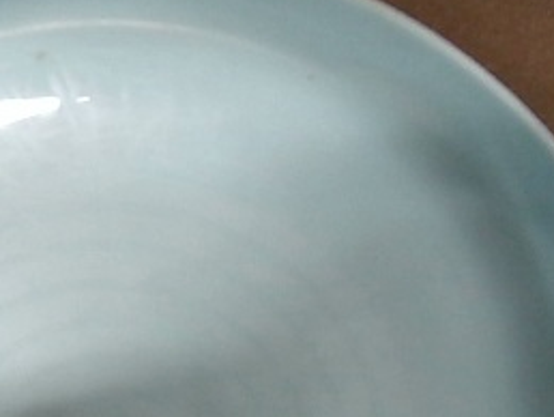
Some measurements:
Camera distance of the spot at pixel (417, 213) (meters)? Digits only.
0.141
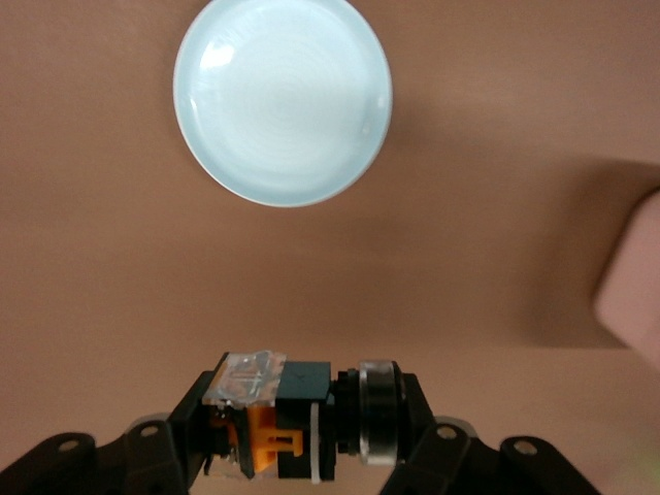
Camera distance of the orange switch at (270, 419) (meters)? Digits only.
0.124
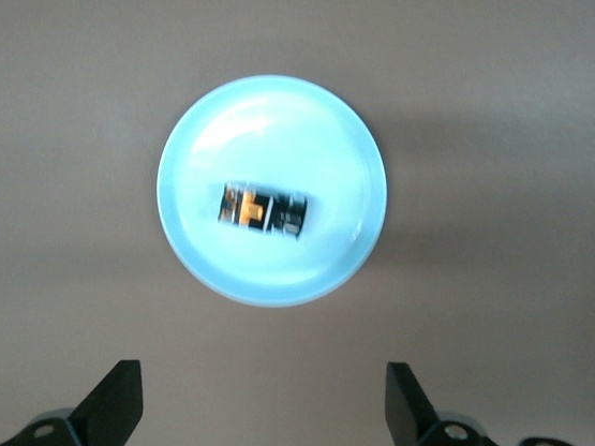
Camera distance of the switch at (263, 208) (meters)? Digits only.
0.318
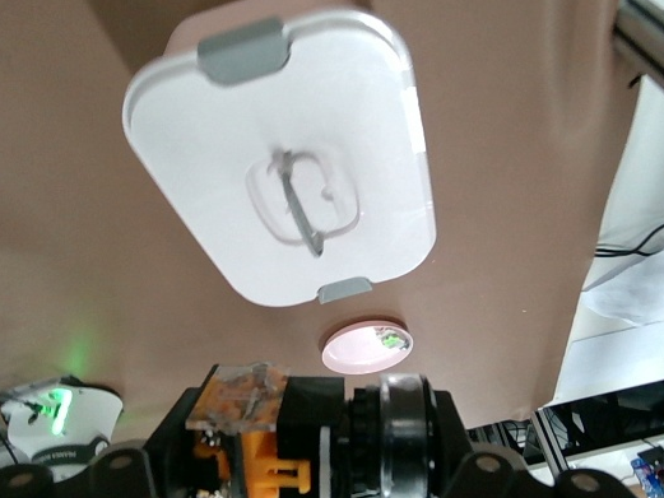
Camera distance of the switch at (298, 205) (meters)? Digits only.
0.479
